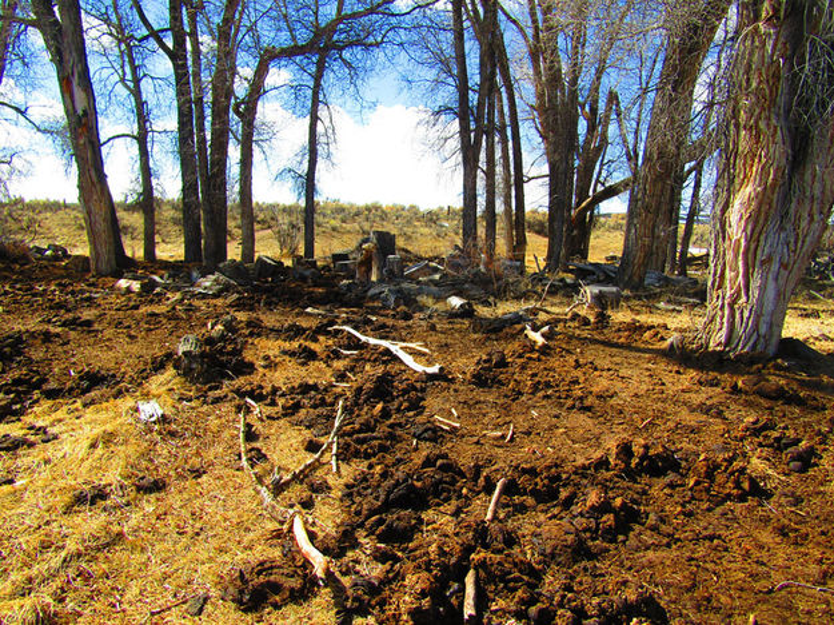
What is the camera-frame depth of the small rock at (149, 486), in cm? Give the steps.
Edge pixels: (133, 485), (165, 485)
Real span across the view ≈ 20.4 cm
Span in pixels = 165 − 133 = 32 px
Focal length ≈ 480 px
Distance = focal length × real span / span in pixels = 480 × 20.4 / 32 = 306.0 cm
